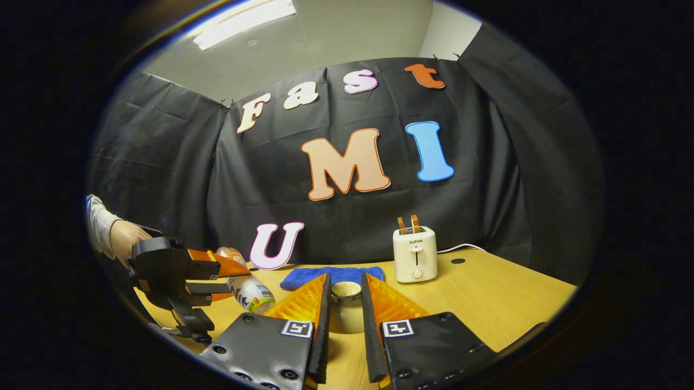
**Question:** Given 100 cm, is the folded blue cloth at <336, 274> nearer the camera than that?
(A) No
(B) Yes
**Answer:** B

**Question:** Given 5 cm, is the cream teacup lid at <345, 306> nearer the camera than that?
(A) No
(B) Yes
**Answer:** A

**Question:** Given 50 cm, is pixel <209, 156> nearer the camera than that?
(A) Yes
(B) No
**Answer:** B

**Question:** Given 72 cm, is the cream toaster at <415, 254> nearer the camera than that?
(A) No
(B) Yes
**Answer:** B

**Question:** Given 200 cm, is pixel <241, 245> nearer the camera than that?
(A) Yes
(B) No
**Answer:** A

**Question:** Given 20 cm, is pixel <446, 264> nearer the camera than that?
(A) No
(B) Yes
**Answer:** A

